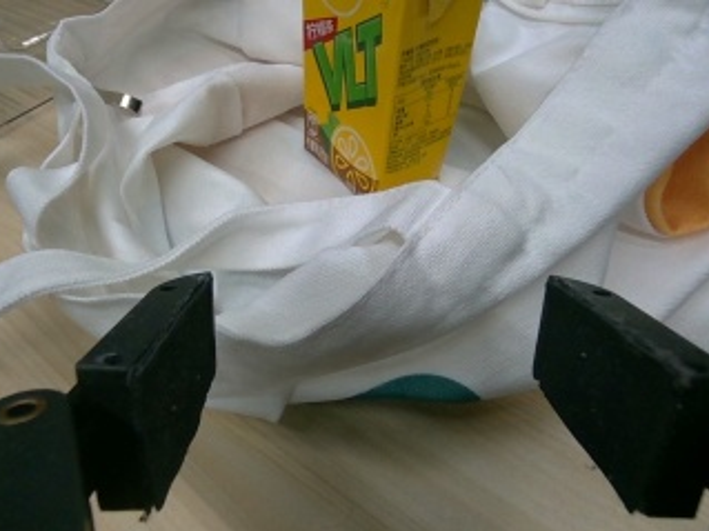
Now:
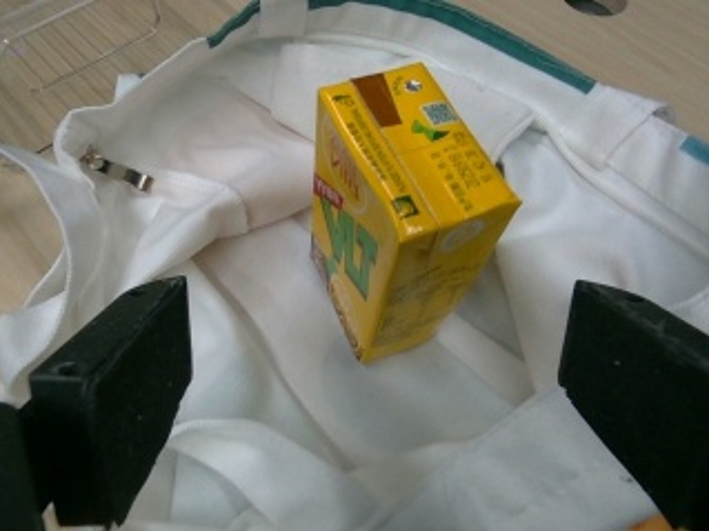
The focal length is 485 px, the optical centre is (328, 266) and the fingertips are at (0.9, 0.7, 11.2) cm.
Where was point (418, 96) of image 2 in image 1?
out of view
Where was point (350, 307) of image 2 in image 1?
[357, 145]
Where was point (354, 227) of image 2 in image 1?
[353, 36]
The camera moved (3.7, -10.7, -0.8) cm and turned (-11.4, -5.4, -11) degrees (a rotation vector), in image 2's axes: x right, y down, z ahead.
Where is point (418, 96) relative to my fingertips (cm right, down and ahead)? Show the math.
In image 1: out of view, so can't triangulate
Depth by eye ≈ 15.6 cm
Right of the camera = (x - centre x) * depth / focal length = (418 - 328) * 15.6 / 485 = 2.9 cm
Down from the camera = (y - centre y) * depth / focal length = (96 - 266) * 15.6 / 485 = -5.5 cm
Offset = (right, down, depth) - fingertips = (2.9, -5.5, 15.6) - (0.9, 0.7, 11.2) = (2.0, -6.2, 4.4) cm
Between the fingers? no
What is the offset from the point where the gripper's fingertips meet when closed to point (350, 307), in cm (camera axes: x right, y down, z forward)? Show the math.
In image 1: (357, 145)
Lens distortion: small
With the camera's turn undone = (357, 145) rotated by (11.4, 5.4, 11) degrees = (441, 47)
Shift in y = 47 - 307 = -260 px
Pixels from centre = 47 - 266 = -219 px
Depth = (focal length * move down - pixels from centre * move ahead) / shift = (485 * (-10.7) - (-219) * (-0.8)) / (-260) = (-5189.5 - 175.2) / (-260) = -5364.7 / (-260) = 20.6 cm
Right of the camera = (x - centre x) * depth / focal length = (350 - 328) * 20.6 / 485 = 0.9 cm
Down from the camera = (y - centre y) * depth / focal length = (307 - 266) * 20.6 / 485 = 1.7 cm
Offset = (right, down, depth) - fingertips = (0.9, 1.7, 20.6) - (0.9, 0.7, 11.2) = (0.0, 1.0, 9.4) cm
Between the fingers? no
